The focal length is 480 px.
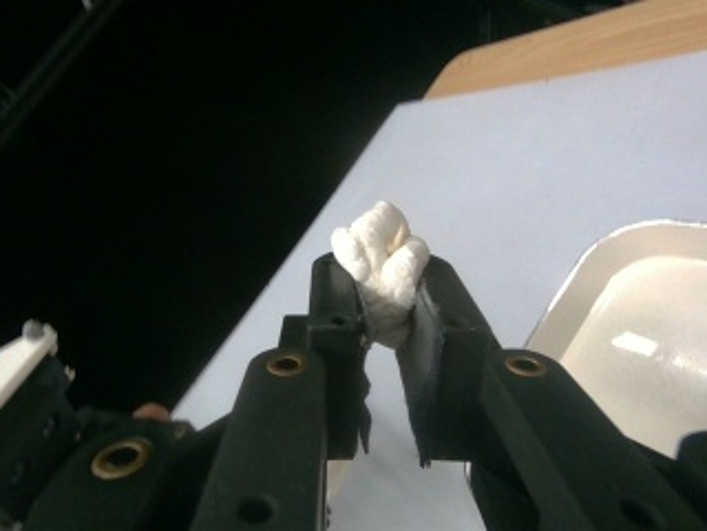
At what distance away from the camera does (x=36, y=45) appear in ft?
2.794

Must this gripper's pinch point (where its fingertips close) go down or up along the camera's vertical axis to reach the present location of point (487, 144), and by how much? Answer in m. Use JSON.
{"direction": "up", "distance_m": 0.102}

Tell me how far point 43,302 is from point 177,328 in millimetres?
267

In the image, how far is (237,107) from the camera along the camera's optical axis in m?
1.025

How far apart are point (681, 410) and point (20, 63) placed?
1075 mm

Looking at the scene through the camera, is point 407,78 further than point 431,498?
Yes

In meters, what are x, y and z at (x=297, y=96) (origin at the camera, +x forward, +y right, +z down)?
(1.088, -0.129, -0.385)

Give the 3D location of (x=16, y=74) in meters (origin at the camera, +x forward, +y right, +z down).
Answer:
(0.847, -0.619, -0.352)

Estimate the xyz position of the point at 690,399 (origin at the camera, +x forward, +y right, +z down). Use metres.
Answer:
(0.189, 0.129, 0.051)

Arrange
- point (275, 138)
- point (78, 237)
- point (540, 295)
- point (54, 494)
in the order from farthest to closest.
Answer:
point (275, 138)
point (78, 237)
point (540, 295)
point (54, 494)

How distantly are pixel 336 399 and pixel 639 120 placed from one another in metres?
0.291

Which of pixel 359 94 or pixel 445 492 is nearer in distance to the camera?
pixel 445 492

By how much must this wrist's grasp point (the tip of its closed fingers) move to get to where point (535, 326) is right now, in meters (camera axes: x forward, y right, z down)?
(0.120, 0.083, 0.023)

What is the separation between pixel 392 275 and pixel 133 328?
1.021 m

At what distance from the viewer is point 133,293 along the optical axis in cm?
98.6

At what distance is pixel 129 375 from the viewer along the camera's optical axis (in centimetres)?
100.9

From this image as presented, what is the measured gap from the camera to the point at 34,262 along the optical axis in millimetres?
891

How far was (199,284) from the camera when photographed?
3.449ft

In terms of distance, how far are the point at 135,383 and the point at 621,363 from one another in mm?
1020

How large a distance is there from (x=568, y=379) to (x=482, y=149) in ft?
1.120

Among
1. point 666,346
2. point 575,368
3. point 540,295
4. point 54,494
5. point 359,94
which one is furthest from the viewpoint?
point 359,94

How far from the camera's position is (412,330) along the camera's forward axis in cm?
9.7

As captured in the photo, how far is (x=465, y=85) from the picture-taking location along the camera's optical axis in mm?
505

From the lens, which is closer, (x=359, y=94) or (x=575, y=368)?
(x=575, y=368)

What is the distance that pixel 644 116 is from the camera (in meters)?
0.291

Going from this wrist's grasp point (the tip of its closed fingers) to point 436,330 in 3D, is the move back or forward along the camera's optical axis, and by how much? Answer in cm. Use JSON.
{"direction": "back", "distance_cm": 3.0}

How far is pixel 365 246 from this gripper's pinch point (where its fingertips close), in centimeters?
1.1
